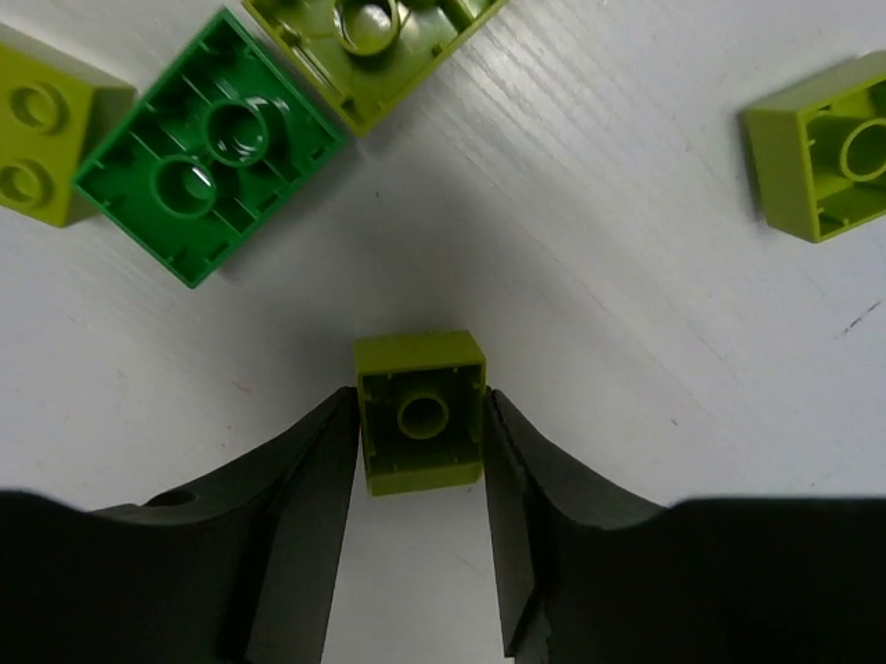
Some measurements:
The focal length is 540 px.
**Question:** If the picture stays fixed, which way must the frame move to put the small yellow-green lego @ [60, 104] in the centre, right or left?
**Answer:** left

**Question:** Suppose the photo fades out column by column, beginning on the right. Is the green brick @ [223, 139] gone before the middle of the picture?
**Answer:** no

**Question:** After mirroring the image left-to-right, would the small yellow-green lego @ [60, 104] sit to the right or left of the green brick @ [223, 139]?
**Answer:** right

